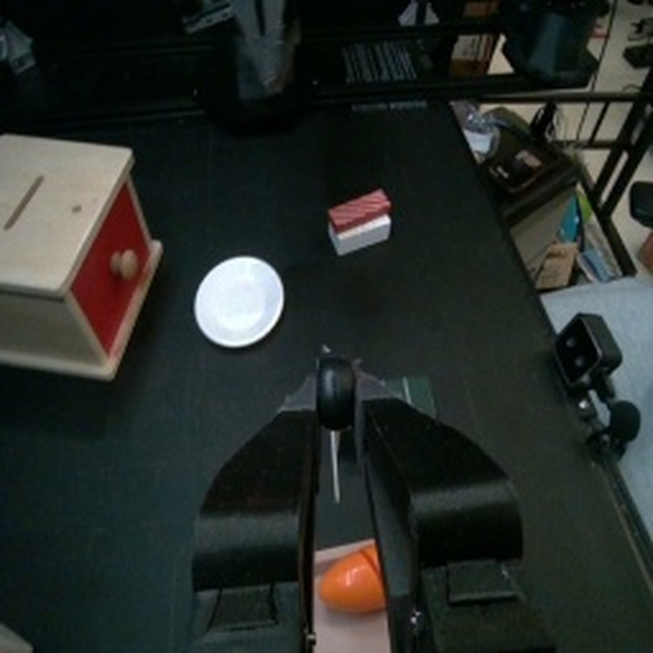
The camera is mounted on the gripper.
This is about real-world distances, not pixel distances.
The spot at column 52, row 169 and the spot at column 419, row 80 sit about five hundred sixty-seven millimetres from each other.
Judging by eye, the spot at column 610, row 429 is three hundred seventy-four millimetres from the camera.
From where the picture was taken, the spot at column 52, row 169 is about three hundred eighty-five millimetres away.
